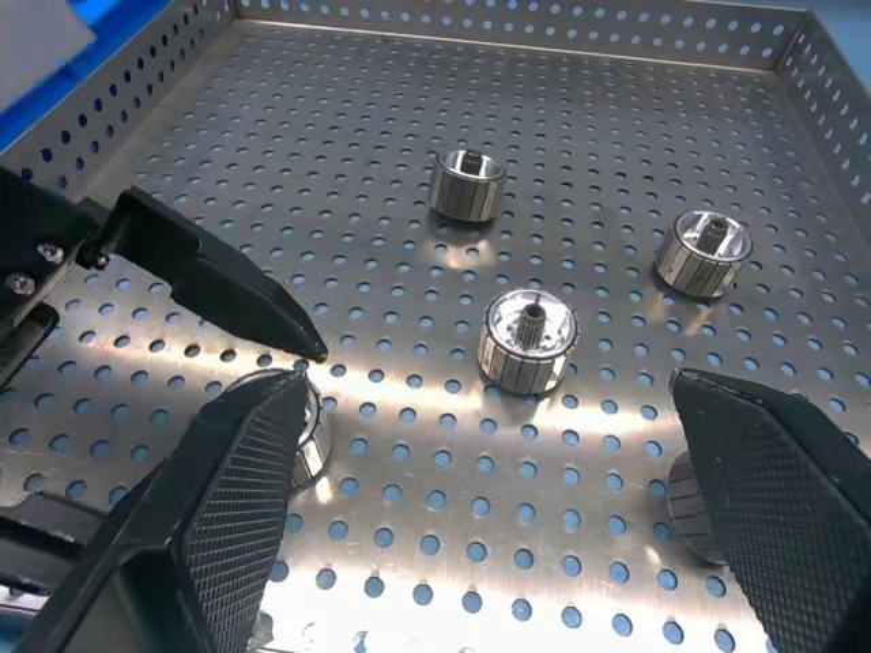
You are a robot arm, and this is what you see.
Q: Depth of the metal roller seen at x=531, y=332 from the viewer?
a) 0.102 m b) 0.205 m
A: b)
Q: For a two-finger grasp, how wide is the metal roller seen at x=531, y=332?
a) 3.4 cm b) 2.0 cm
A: a)
